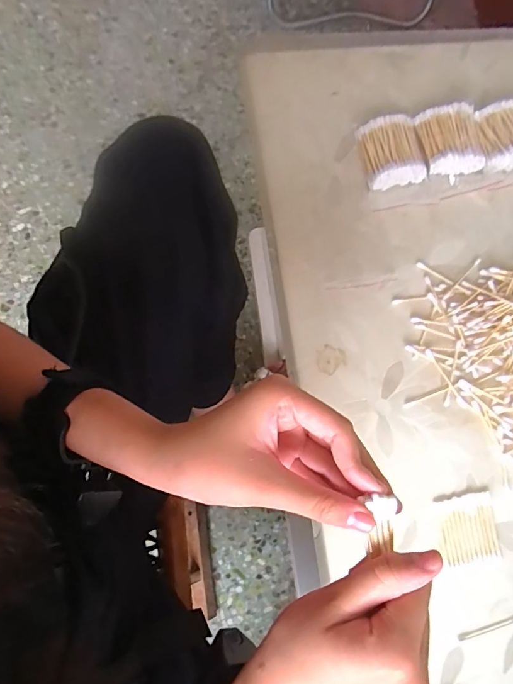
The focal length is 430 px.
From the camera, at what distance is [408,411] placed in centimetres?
42.8

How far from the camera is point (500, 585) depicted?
374mm

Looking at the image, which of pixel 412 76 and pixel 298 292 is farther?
pixel 412 76

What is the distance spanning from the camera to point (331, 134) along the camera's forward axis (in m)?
0.531

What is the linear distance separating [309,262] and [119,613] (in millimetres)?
428

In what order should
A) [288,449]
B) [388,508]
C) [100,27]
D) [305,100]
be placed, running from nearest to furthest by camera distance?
[388,508] < [288,449] < [305,100] < [100,27]

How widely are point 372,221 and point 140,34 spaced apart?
94.6cm

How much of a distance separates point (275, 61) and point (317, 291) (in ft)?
0.962

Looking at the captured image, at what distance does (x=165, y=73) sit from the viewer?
1.099 metres

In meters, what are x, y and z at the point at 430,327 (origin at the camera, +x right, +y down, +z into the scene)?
(0.182, -0.012, 0.453)

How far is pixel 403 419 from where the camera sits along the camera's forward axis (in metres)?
0.426

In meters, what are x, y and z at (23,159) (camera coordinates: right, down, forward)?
(-0.495, -0.377, 0.992)

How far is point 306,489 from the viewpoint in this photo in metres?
0.199

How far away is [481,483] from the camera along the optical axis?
1.328ft

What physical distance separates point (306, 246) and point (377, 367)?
15.3 cm

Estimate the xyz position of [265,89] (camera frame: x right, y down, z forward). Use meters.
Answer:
(0.012, -0.285, 0.544)

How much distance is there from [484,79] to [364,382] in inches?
16.49

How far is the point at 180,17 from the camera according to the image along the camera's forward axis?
1137 millimetres

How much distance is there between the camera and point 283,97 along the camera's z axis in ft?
1.777

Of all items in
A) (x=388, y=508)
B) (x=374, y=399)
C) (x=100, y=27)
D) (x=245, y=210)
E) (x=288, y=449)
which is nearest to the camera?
(x=388, y=508)

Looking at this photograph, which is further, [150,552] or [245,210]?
[245,210]

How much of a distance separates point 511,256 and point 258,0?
3.352ft

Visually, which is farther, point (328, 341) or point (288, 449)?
point (328, 341)
